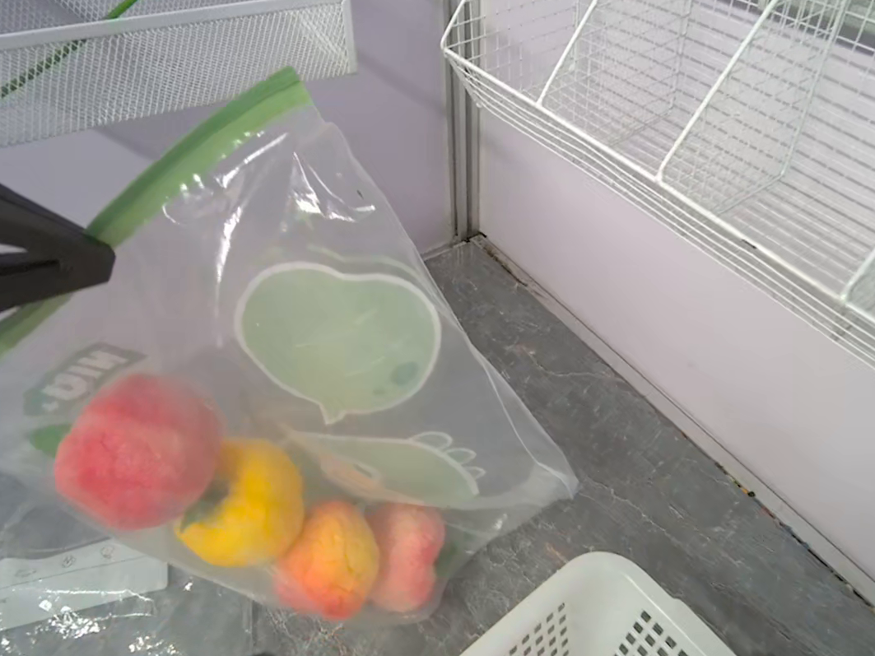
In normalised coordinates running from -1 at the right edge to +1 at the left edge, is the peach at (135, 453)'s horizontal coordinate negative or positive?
positive
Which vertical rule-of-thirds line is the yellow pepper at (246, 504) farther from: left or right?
right
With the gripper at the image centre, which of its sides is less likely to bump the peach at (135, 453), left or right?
right
